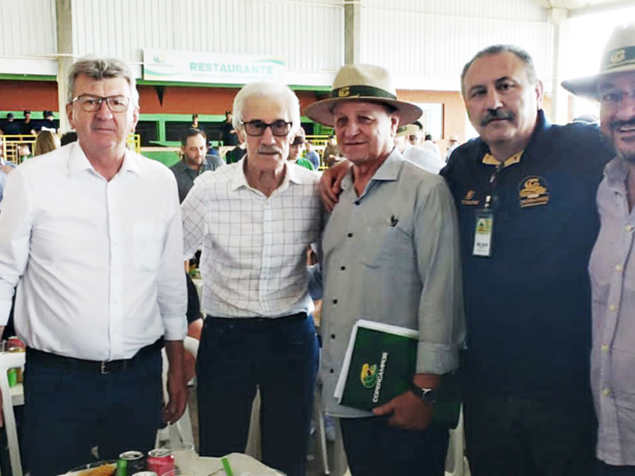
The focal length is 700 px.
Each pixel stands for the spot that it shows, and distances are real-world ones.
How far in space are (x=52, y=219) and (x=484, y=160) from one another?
1.49 metres

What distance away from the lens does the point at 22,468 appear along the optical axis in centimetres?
308

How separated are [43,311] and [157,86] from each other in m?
15.2

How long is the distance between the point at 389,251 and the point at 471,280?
0.93 feet

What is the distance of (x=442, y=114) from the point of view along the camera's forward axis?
2029 centimetres

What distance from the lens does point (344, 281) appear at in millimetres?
2415

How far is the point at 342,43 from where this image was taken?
16949 mm

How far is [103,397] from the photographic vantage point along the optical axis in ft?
7.73

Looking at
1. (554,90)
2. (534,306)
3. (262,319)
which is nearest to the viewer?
(534,306)

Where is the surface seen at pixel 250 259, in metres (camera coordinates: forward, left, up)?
(2.69, 0.26, -0.08)

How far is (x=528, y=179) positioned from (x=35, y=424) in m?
1.82

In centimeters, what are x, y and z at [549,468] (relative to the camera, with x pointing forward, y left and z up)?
(217, -71, -70)

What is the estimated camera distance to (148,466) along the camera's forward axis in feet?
6.01

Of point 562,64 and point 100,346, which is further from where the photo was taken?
point 562,64

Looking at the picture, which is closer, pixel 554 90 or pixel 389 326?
pixel 389 326

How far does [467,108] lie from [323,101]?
54 centimetres

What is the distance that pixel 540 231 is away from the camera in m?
2.18

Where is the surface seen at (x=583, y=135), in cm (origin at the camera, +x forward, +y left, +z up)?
(232, -87, 33)

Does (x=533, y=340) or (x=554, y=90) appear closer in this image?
(x=533, y=340)

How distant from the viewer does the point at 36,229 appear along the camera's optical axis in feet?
7.57

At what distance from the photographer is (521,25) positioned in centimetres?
1934

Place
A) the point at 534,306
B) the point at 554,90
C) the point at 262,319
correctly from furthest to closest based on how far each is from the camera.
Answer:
the point at 554,90, the point at 262,319, the point at 534,306

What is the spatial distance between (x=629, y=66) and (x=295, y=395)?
161 centimetres
